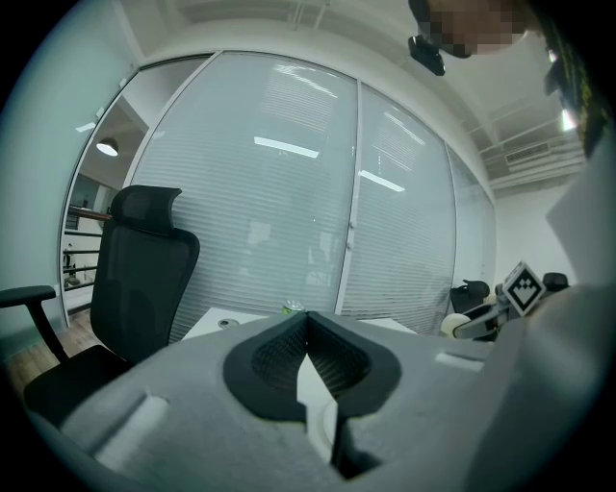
the point at (x=386, y=309) distance from viewpoint ... 70.1 cm
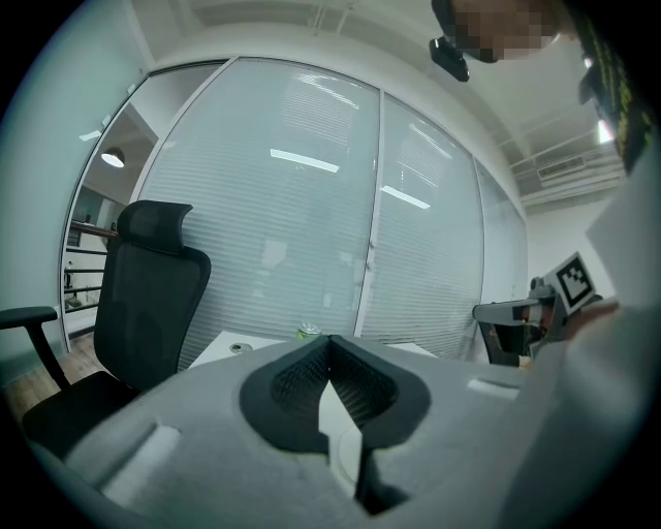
the point at (x=466, y=215) distance from viewpoint ... 90.0 cm
